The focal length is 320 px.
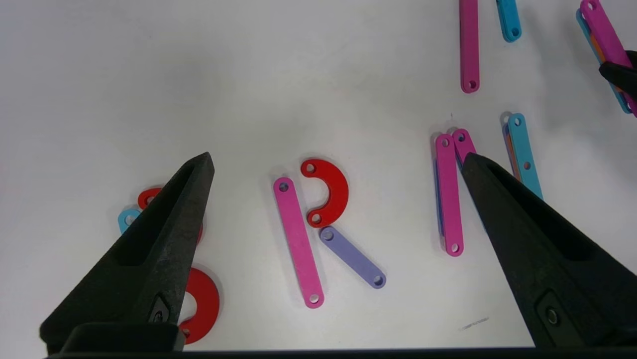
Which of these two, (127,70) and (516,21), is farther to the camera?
(516,21)

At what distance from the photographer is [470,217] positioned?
0.354 m

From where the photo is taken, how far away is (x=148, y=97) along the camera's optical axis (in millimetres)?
300

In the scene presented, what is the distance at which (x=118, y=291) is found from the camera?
0.068 meters

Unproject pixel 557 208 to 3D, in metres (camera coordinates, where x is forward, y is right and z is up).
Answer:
(0.374, 0.285, -0.037)

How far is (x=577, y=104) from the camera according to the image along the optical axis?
0.380m

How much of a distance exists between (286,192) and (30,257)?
233 mm

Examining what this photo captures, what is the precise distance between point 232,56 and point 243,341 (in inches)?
10.94

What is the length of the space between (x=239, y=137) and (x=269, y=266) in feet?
0.426

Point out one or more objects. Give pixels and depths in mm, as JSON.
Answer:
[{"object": "purple strip", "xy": [352, 257], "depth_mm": 326}]

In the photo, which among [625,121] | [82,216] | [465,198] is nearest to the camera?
[82,216]

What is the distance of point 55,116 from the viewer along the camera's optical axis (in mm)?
287

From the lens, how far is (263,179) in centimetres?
31.6

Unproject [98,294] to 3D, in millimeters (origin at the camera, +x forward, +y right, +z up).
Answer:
(67, -46, -25)

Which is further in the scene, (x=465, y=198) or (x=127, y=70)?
(x=465, y=198)

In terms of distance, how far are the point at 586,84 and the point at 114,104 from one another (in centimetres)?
52.3

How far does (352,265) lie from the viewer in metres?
0.326

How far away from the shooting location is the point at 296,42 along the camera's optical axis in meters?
0.324
